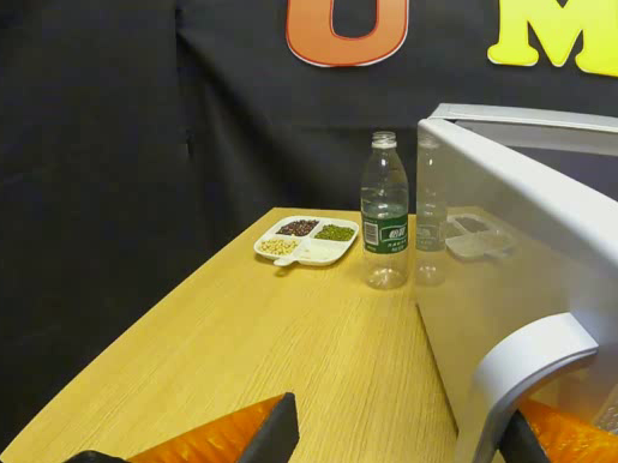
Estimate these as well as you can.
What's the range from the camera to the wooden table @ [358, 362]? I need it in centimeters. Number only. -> 34.8
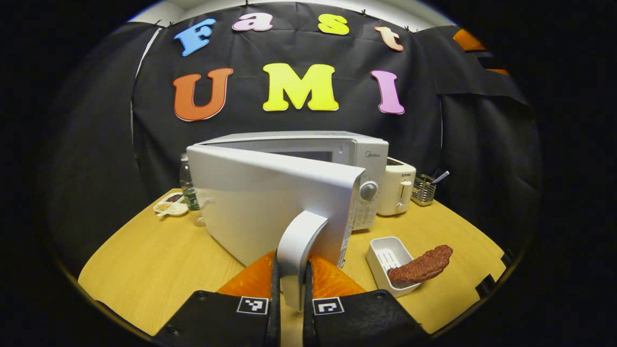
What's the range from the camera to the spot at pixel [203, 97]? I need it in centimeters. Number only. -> 58.1
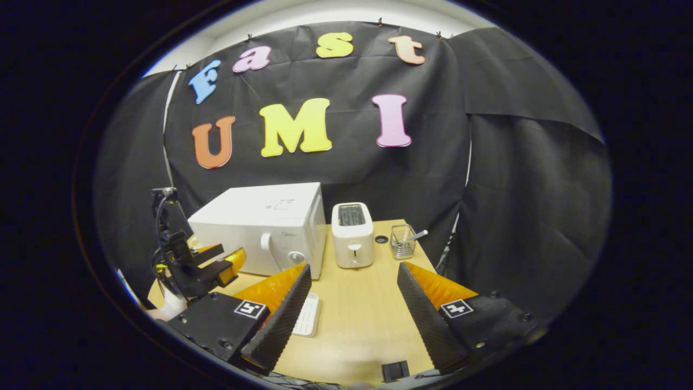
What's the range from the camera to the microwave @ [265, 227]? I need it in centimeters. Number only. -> 38.1
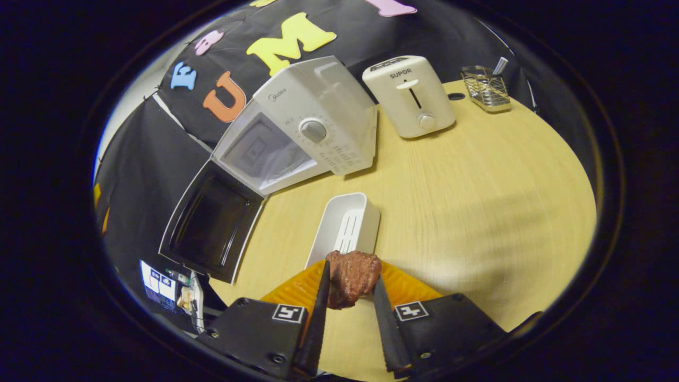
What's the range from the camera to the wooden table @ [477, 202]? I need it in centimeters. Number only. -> 16.0
